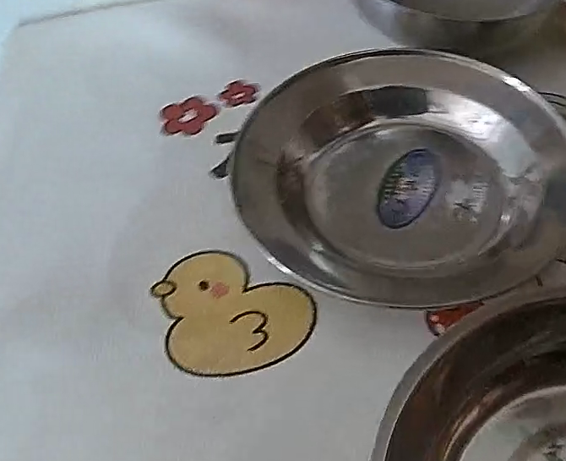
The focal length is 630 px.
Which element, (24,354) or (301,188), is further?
(301,188)

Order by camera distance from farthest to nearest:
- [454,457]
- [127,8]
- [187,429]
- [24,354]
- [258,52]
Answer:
[127,8], [258,52], [24,354], [187,429], [454,457]

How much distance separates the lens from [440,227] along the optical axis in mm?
274

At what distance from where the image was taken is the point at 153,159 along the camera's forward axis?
1.053 feet

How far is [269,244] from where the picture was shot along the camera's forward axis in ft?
0.819

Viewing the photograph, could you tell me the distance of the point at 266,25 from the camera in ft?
1.266

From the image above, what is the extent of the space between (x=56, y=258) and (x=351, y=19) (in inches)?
8.89

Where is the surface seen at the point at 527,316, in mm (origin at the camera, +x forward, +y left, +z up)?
(212, -87, -30)

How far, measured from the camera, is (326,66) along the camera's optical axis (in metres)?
0.315

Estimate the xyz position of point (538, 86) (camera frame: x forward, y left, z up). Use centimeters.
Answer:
(33.2, -14.0, 8.5)

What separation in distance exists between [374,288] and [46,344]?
14.3cm

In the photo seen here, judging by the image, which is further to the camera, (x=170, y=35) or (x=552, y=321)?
(x=170, y=35)

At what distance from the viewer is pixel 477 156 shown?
0.978 ft

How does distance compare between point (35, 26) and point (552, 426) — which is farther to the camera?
point (35, 26)

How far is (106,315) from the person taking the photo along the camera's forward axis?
0.871 ft

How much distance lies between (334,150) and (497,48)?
0.343 feet

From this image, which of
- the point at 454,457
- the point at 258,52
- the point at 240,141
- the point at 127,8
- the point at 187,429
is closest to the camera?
the point at 454,457

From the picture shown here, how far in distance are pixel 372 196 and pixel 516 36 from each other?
12.0 centimetres

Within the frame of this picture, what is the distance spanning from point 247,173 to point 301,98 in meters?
0.056

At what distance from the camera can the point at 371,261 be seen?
0.264m

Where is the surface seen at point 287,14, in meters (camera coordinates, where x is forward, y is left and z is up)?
(0.391, 0.002, 0.138)

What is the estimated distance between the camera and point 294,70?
35.5 centimetres

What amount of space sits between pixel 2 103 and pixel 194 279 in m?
0.204
